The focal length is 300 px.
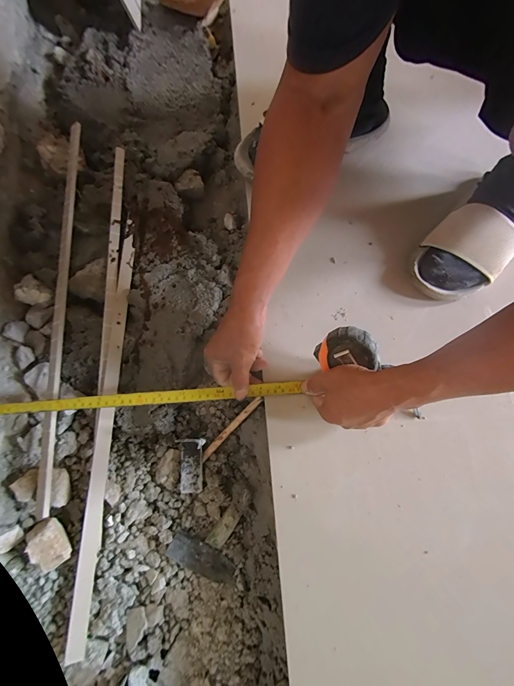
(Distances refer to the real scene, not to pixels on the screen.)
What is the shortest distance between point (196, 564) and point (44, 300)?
42.7 cm

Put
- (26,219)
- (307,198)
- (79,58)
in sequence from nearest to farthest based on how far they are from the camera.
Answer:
(307,198) → (26,219) → (79,58)

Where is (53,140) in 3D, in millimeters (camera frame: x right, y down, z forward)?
(-345, -344, 509)

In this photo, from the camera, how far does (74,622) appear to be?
361 mm

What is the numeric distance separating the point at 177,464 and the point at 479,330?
0.397 meters

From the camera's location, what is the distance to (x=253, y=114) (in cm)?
53.2

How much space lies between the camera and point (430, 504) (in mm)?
370

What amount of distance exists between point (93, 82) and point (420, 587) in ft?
3.043

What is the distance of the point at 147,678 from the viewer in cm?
36.3

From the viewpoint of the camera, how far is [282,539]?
0.350 m

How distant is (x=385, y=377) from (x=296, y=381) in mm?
131

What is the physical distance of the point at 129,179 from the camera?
1.632ft

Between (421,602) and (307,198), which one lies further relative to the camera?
(421,602)

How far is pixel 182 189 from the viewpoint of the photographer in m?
0.521

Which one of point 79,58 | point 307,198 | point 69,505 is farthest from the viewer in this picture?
point 79,58

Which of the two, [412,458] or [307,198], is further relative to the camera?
[412,458]

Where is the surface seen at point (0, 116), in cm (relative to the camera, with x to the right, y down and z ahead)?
(-38.5, -33.9, 45.0)

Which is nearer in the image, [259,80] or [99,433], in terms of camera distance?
[99,433]

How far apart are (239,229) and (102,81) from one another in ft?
1.257

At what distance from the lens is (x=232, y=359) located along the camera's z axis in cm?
36.3

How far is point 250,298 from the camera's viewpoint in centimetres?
34.0

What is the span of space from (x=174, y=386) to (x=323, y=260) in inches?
11.37

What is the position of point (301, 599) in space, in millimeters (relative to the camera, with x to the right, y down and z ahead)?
(50, 290, 339)
